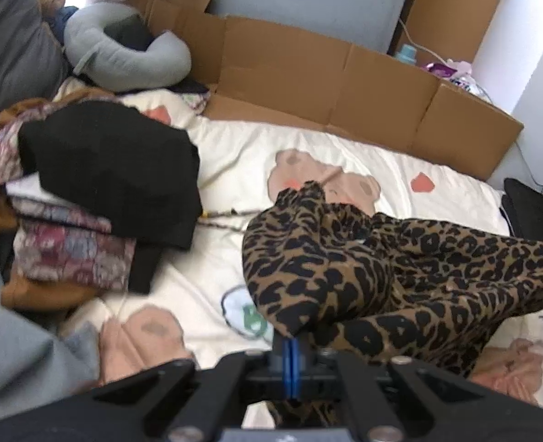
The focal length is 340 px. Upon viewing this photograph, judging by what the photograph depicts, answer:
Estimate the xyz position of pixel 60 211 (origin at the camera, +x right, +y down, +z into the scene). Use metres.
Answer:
(-0.232, -0.016, 0.322)

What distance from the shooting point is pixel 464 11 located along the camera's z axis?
2.489 ft

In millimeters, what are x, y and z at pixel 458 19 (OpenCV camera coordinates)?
(551, -633, 782)

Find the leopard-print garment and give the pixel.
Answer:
[381, 272]

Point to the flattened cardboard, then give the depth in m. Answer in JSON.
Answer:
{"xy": [335, 84], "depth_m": 0.749}

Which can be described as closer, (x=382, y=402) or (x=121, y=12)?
(x=382, y=402)

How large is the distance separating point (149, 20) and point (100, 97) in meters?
0.333

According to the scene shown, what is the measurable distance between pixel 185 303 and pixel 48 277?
168 mm

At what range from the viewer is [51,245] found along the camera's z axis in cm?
31.6

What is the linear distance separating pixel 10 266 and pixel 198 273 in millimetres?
242

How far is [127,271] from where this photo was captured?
37.9cm

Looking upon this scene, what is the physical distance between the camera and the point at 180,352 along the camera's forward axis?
34.4 centimetres

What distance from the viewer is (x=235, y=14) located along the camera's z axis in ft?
2.332

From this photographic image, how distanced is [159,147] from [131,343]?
10.09 inches

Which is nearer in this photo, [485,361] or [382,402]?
[382,402]

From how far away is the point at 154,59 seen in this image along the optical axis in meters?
0.593

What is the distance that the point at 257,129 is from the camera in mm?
679

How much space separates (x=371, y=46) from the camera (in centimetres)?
71.3

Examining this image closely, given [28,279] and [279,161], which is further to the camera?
[279,161]
